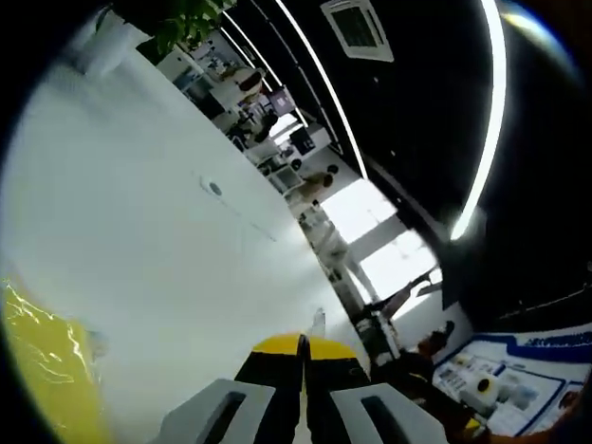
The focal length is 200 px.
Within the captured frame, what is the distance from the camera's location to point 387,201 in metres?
4.924

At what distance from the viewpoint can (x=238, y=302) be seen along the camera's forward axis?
0.868ft

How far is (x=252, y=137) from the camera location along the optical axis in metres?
2.578

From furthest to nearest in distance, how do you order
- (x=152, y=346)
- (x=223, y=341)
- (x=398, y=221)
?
(x=398, y=221) > (x=223, y=341) > (x=152, y=346)

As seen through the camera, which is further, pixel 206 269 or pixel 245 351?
pixel 206 269

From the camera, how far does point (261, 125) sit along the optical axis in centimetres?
260.8

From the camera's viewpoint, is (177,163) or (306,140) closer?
(177,163)

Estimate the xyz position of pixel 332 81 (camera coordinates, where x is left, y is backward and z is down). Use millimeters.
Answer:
(-669, -3216, -2815)

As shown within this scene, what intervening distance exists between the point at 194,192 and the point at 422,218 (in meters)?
4.347

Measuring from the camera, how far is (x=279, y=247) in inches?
23.27

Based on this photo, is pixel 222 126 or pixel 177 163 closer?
pixel 177 163

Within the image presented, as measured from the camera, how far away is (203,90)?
2182 millimetres

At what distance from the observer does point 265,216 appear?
658 millimetres

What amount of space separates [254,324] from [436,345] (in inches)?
67.02

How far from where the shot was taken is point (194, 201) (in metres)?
0.325

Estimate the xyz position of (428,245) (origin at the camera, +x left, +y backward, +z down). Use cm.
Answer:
(-310.8, -397.6, 48.1)

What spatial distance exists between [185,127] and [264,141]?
221.5cm

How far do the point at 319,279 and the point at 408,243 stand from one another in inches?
171.32

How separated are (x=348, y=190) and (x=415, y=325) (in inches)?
154.84

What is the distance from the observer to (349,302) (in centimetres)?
208.3

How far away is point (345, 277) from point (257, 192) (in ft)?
5.882

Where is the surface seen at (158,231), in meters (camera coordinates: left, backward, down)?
(0.168, -0.205, 0.008)

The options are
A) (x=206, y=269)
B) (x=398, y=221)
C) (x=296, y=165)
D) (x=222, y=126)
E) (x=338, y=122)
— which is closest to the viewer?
(x=206, y=269)
